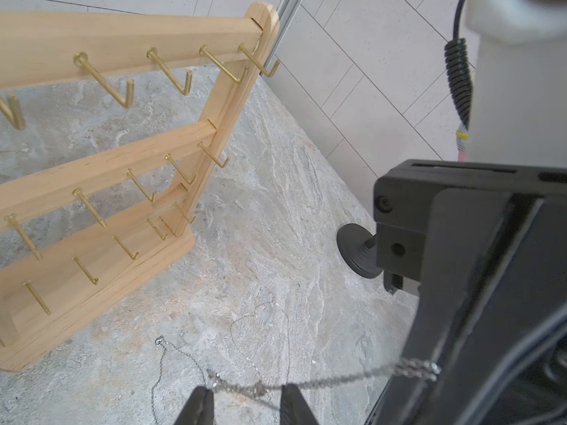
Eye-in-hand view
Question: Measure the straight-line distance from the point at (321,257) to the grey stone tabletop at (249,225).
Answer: Roughly 14.7 cm

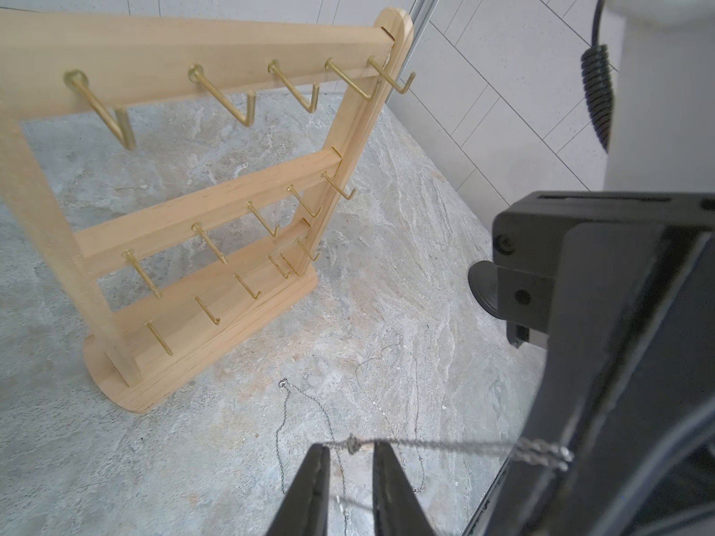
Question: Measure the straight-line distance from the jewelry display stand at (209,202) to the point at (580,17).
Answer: Roughly 65.3 cm

